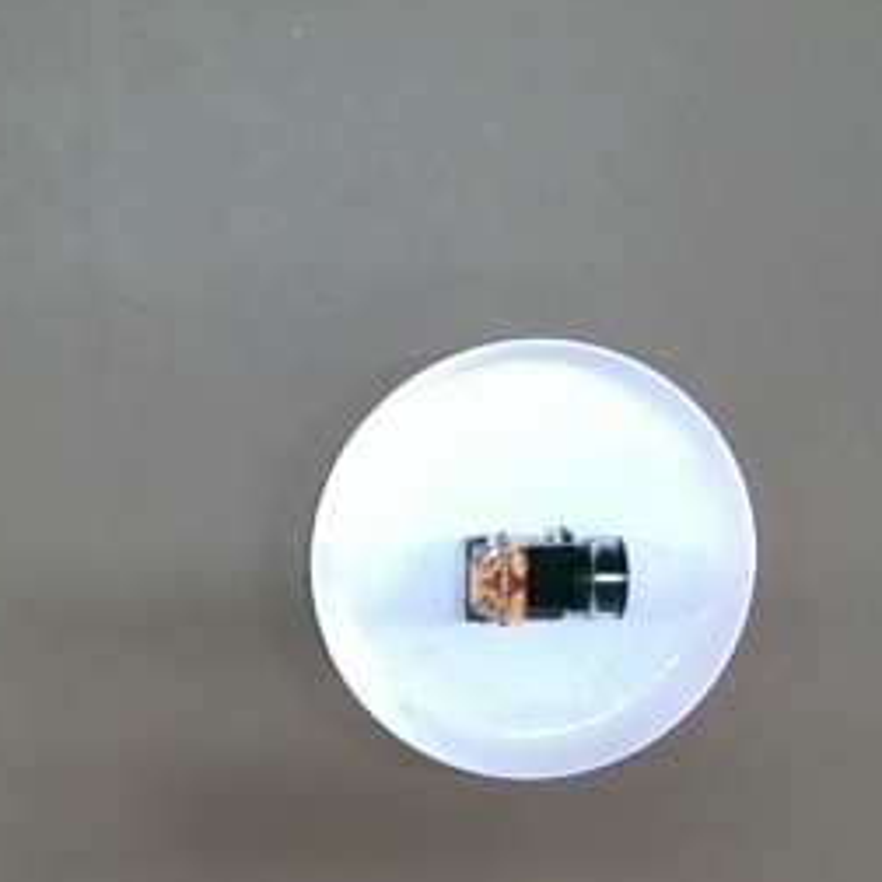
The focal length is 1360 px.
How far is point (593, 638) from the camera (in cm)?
58.8
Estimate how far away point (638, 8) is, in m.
0.54
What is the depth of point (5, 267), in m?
0.56
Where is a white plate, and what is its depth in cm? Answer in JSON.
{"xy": [519, 439], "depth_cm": 57.1}
